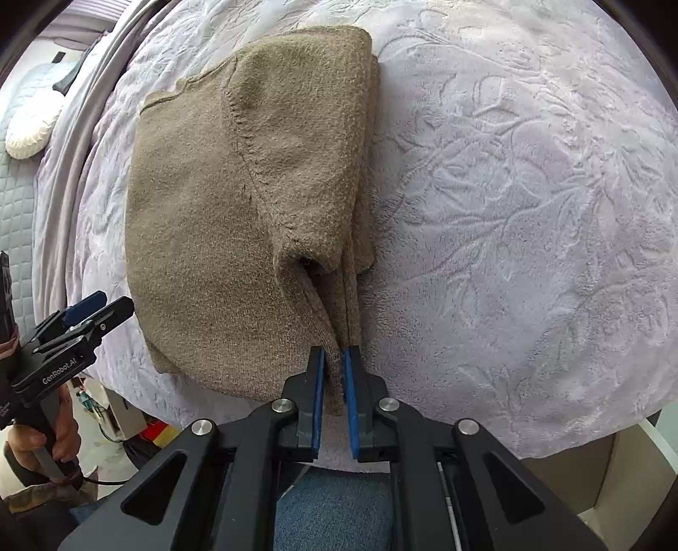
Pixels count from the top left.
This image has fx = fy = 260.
Prompt: When you look at this picture and think about how far things are from the camera, which would you say is nearer, pixel (228,411) or pixel (360,66)? Answer in a sentence.
Response: Pixel (360,66) is closer to the camera.

Prompt: More than 5 centimeters between the camera and the brown sweater near (237,203)? (yes/no)
Response: yes

Prompt: Distance between the brown sweater near (237,203) and pixel (269,323) please
(Unit: centimetres) Answer in a sentence.
Response: The distance is about 6.1 centimeters.

Prompt: Is the gap between the camera and pixel (491,239) smaller than 8 centimeters? (yes/no)
Response: no

